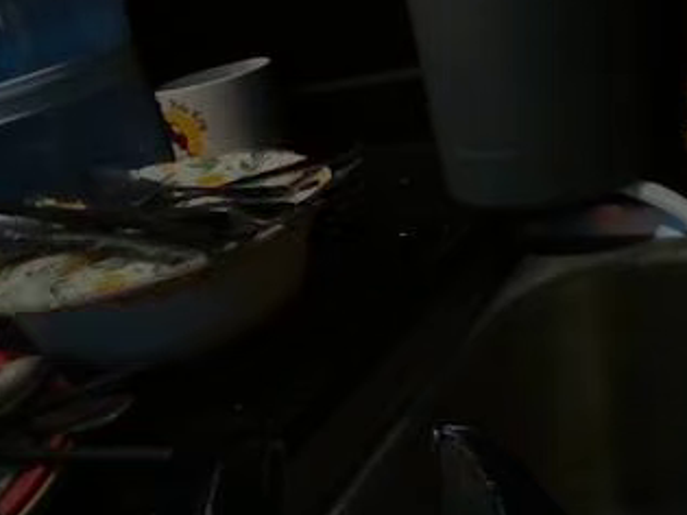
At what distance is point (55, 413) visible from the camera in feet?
0.969

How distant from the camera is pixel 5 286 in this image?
1.179 feet

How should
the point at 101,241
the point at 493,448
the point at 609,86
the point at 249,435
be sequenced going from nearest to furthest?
the point at 493,448 → the point at 249,435 → the point at 101,241 → the point at 609,86

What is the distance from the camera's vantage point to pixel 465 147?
466 mm

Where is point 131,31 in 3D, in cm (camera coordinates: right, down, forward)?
(-16.6, -17.6, 69.1)

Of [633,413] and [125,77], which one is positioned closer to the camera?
[633,413]

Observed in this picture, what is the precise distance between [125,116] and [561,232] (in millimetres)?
332

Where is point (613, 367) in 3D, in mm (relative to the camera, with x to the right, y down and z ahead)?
(136, 56, 448)

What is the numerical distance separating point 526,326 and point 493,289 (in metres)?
0.025

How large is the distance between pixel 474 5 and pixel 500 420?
0.645ft

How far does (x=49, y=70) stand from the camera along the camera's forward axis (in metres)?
0.570

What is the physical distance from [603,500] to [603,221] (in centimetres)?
14.9

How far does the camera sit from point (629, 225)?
1.508ft

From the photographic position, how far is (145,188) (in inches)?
17.28

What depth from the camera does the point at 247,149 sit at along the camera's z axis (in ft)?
2.002

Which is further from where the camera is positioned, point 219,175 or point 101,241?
point 219,175

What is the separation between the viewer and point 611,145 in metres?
0.450

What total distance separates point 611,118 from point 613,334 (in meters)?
0.107

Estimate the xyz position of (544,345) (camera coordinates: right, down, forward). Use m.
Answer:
(0.099, 0.044, 0.441)

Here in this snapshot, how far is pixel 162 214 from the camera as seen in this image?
0.374 meters

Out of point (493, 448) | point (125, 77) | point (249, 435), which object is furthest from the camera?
point (125, 77)

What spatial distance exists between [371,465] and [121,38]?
1.416 feet
